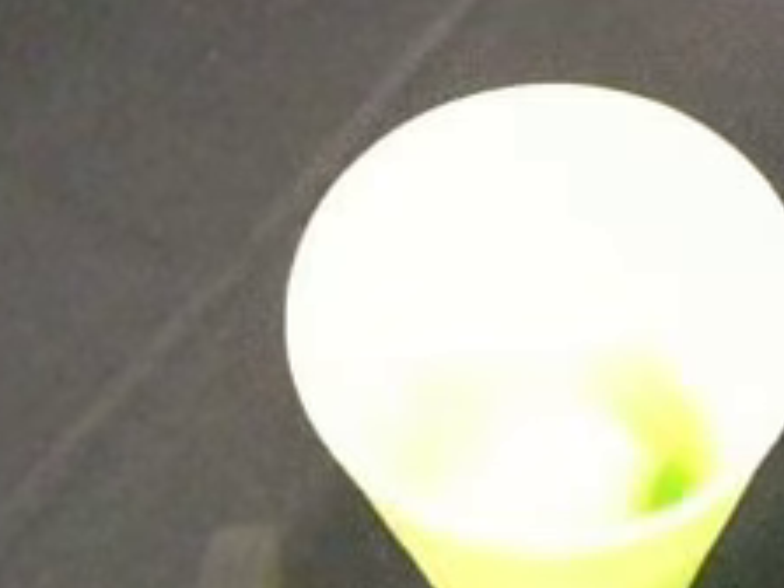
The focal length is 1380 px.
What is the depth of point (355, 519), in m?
0.24
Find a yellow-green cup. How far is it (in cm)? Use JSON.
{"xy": [547, 292], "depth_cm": 21.2}
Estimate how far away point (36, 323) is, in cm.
26.7
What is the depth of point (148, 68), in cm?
30.4
